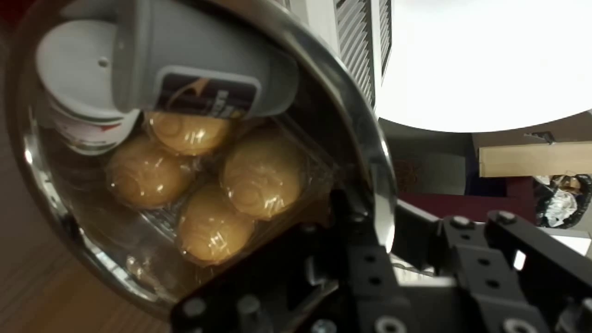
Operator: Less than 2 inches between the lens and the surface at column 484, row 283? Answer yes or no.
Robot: No.
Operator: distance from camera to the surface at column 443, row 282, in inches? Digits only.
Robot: 3.6
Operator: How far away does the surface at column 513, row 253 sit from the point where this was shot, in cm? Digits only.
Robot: 11.0
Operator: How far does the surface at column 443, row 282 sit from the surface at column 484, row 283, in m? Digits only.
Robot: 0.010
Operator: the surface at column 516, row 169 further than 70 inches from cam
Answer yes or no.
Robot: No.
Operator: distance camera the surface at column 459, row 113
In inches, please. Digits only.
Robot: 29.1
